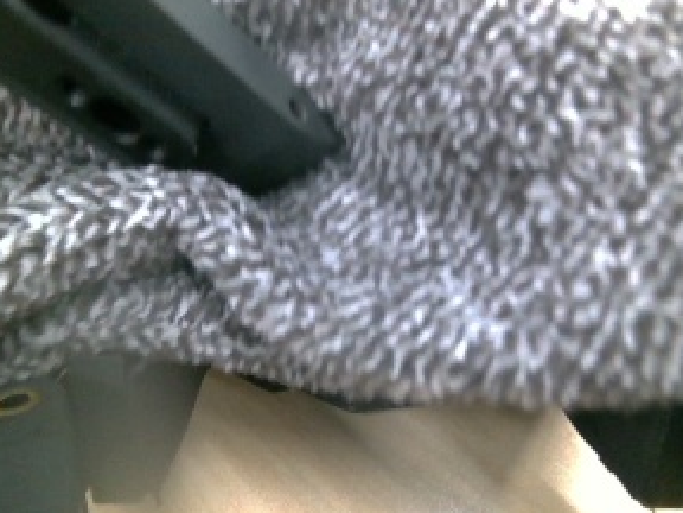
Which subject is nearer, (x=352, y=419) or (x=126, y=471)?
(x=126, y=471)

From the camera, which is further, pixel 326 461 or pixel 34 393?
pixel 326 461

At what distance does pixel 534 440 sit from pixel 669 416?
0.04m

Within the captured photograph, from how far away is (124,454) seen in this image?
69 mm

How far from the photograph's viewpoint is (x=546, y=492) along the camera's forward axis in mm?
95

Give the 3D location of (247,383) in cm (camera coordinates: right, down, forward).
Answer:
(-1.9, 2.6, 10.3)

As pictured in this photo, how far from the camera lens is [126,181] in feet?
0.21

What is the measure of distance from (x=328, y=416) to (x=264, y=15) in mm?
73

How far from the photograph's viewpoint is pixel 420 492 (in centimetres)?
9.5

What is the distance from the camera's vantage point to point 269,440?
0.10m

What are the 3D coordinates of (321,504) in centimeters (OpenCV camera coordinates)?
(-0.4, 4.5, 9.3)

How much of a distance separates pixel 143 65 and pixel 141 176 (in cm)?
1.5

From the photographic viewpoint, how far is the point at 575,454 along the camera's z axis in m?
0.10

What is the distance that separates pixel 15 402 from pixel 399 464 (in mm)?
66

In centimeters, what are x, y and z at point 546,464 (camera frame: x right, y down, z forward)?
(3.9, 3.9, 9.8)

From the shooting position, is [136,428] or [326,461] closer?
[136,428]

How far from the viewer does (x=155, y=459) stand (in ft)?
0.24

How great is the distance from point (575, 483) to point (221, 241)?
0.08 metres

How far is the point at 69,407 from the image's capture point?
6.3 centimetres

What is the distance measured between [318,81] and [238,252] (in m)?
0.03

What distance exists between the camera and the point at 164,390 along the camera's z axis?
0.241 feet
